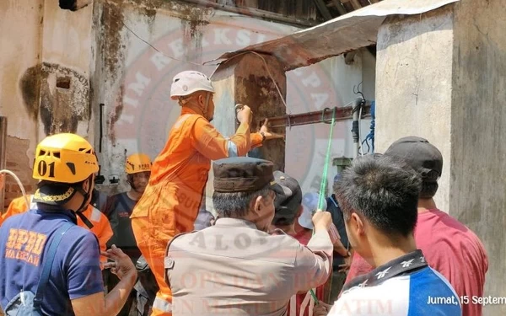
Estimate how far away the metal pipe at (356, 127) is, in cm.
363.5
